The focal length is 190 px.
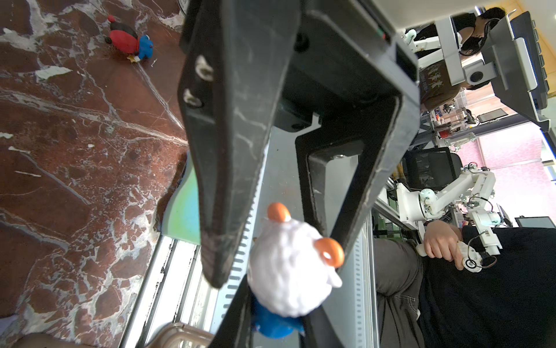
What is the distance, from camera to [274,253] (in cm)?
6.2

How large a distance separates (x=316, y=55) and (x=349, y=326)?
0.54 metres

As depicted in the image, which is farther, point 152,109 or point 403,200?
point 403,200

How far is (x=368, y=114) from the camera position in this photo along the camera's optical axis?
0.297 feet

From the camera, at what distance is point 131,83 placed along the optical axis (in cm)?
25.2

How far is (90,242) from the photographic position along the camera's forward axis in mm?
195

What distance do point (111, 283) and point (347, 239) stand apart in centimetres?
24.3

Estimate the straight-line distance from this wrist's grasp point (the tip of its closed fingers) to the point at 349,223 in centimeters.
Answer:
4.5

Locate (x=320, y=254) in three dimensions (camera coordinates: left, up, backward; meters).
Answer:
(-0.014, -0.024, -0.062)

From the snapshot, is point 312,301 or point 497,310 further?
point 497,310

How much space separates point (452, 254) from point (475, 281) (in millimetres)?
107

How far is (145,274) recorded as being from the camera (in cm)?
21.9

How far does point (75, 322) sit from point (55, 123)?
0.18 m

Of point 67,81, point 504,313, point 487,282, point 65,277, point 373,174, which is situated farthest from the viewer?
point 487,282

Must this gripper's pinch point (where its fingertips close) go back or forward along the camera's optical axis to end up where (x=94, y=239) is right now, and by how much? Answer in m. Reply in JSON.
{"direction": "forward", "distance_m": 0.103}

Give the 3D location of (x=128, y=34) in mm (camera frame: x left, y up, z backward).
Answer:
(180, 156, -235)

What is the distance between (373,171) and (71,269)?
10.54 inches

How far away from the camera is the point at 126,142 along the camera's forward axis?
0.23 m

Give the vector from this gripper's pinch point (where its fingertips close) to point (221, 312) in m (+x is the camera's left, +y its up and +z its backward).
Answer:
(0.074, -0.124, -0.168)

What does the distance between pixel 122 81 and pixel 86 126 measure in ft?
0.23

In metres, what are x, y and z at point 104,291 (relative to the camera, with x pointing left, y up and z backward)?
(0.172, -0.111, -0.194)

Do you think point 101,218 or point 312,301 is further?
point 101,218

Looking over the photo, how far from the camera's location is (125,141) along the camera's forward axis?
23.3 cm

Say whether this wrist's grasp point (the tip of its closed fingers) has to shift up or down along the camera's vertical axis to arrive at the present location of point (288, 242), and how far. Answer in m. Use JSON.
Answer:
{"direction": "up", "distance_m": 0.030}

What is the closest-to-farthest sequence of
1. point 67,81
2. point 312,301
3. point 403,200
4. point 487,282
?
1. point 312,301
2. point 67,81
3. point 487,282
4. point 403,200

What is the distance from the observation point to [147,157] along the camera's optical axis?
24.5 centimetres

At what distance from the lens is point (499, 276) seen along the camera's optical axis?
0.59m
